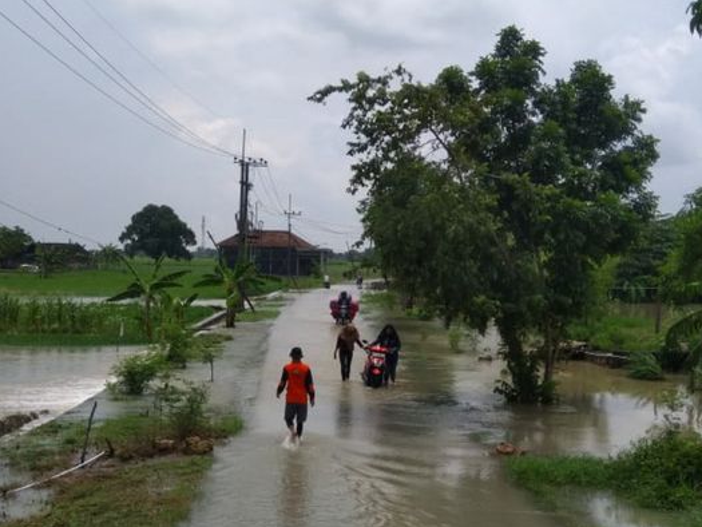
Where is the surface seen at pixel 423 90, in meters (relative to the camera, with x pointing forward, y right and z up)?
(16.04, 1.29, 3.10)

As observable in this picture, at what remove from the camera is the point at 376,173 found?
1694 centimetres

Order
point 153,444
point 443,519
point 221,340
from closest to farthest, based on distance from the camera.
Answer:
point 443,519
point 153,444
point 221,340

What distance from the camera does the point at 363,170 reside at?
17011 mm

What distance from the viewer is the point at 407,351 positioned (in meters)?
28.5

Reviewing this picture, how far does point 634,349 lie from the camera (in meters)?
26.1

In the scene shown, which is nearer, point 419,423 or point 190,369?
point 419,423

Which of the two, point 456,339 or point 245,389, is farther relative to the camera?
point 456,339

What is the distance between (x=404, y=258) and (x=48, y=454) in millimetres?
6947

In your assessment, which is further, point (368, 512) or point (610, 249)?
point (610, 249)

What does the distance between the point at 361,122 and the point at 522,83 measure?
326cm

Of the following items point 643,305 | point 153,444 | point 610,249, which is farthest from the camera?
point 643,305

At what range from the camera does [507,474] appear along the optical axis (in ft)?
35.9

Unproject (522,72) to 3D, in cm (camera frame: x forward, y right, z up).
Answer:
(1714, 326, 364)

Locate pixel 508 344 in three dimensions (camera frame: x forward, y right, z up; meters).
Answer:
(17.05, 2.97, -1.52)

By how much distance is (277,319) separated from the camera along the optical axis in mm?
42299

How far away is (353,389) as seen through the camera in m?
18.7

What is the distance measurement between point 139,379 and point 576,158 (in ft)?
31.0

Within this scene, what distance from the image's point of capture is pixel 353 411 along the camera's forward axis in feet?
51.6

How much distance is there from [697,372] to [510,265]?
4.82m

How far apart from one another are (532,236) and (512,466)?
654 centimetres

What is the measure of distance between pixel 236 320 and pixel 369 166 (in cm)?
2371

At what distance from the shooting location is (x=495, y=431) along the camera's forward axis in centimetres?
1432
